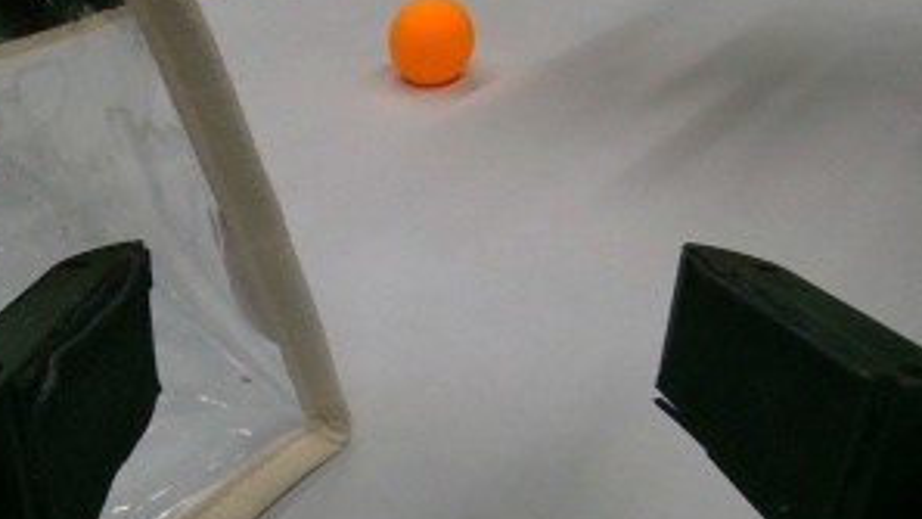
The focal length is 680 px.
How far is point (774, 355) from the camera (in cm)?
7.7
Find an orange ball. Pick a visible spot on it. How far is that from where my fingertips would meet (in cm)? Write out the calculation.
Where the fingertips would meet: at (423, 292), depth ~ 11.2 cm
Orange ball: at (433, 23), depth ~ 30.2 cm
Ahead = object depth - fingertip depth = 30.2 - 11.2 = 19.0 cm
Right of the fingertips ~ 2.1 cm
Down from the fingertips ~ -11.7 cm
Total distance = sqrt(ahead**2 + right**2 + down**2) = sqrt(19.0**2 + 2.1**2 + (-11.7)**2) = 22.4 cm
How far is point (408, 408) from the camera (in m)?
0.174
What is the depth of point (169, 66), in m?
0.108
